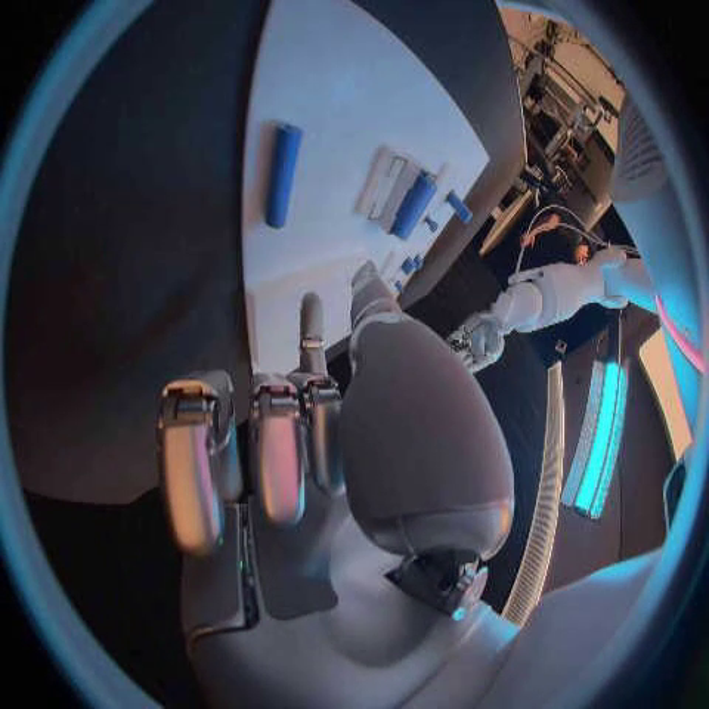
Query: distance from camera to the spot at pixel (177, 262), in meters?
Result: about 0.094 m
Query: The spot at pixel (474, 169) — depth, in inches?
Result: about 9.2 in
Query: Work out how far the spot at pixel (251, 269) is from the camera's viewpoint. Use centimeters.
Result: about 14.0 cm
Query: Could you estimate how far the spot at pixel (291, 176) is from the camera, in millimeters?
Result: about 89 mm
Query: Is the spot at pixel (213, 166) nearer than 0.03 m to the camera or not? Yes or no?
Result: no
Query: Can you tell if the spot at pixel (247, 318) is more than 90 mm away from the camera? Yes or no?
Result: yes
